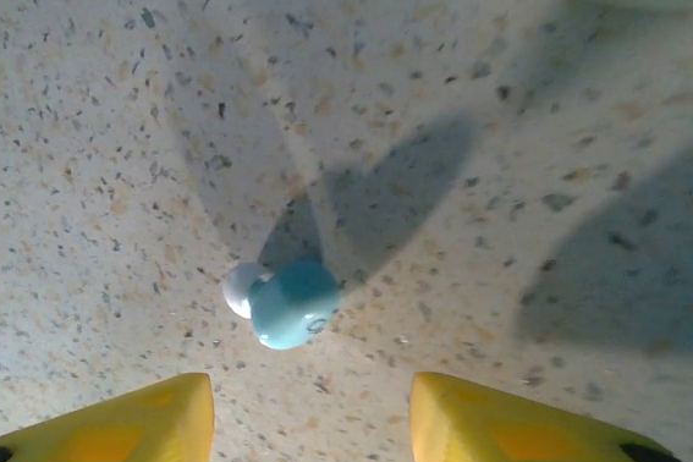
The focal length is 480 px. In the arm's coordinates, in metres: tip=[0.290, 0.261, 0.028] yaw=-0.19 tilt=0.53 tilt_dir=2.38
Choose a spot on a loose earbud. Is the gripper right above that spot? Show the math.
Loose earbud: at (285, 303)
Spot straight below the gripper: (345, 359)
Offset right in the image ≈ -0.007 m
Offset up in the image ≈ 0.016 m
Image right, in the arm's axes = (cos(yaw), sin(yaw)) = (cos(-0.19), sin(-0.19)) = (0.982, -0.189)
Image up, in the arm's axes = (-sin(yaw), cos(yaw)) = (0.189, 0.982)
Move = offset right × image right + offset up × image up = -0.007 × (0.982, -0.189) + 0.016 × (0.189, 0.982) = (-0.004, 0.017) m
Goal = tip + move = (0.290, 0.261) + (-0.004, 0.017) = (0.286, 0.278) m
Distance to move = √((-0.004)² + 0.017²) = 0.017 m
Lined up (within 0.02 m)? 0.017 < 0.02, so yes
